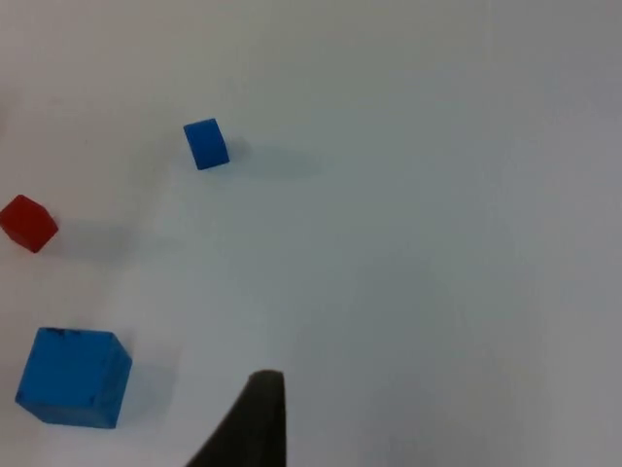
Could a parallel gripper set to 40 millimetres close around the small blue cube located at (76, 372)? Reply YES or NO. NO
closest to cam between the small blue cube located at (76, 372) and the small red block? The small blue cube
